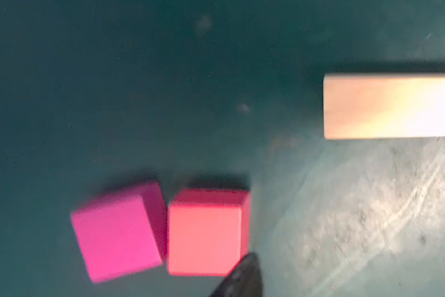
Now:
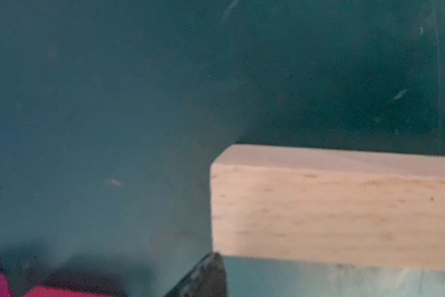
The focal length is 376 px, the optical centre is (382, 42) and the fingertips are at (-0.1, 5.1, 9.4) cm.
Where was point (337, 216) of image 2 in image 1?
[400, 106]
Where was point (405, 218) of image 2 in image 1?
[441, 102]
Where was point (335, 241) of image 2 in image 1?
[399, 123]
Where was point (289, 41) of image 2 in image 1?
[361, 7]
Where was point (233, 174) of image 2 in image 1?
[337, 84]
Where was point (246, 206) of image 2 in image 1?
[345, 104]
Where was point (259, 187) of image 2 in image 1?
[353, 91]
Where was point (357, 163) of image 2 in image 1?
[409, 75]
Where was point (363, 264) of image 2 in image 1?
[415, 136]
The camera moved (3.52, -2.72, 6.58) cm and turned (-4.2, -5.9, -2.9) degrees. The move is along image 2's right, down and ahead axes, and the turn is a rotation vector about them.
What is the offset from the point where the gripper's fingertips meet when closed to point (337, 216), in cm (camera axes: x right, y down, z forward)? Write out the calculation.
Match in image 1: (400, 106)
Lens distortion: small
Without the rotation = (400, 106) rotated by (4.2, 5.9, 2.9) degrees = (436, 80)
Disparity in y = 80 − 216 = -136 px
Pixels from centre = 80 − 42 = 38 px
Depth = (focal length × move down − pixels from centre × move ahead) ÷ disparity = (376 × (-2.72) − 38 × 6.58) ÷ (-136) = (-1022.72 − 250.04) ÷ (-136) = -1272.76 ÷ (-136) = 9.4 cm
Right of the camera ≈ -1.1 cm
Down from the camera ≈ 4.0 cm
Offset = (right, down, depth) − fingertips = (-1.1, 4.0, 9.4) − (-0.1, 5.1, 9.4) = (-1.0, -1.1, 0.0) cm
Between the fingers? yes
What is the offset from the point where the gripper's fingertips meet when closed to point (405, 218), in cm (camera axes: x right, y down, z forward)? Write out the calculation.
Match in image 1: (441, 102)
Lens distortion: small
Without the rotation = (441, 102) rotated by (4.2, 5.9, 2.9) degrees = (478, 79)
Disparity in y = 79 − 218 = -139 px
Pixels from centre = 79 − 42 = 37 px
Depth = (focal length × move down − pixels from centre × move ahead) ÷ disparity = (376 × (-2.72) − 37 × 6.58) ÷ (-139) = (-1022.72 − 243.46) ÷ (-139) = -1266.18 ÷ (-139) = 9.1 cm
Right of the camera ≈ 0.6 cm
Down from the camera ≈ 3.9 cm
Offset = (right, down, depth) − fingertips = (0.6, 3.9, 9.1) − (-0.1, 5.1, 9.4) = (0.7, -1.2, -0.3) cm
Between the fingers? maybe
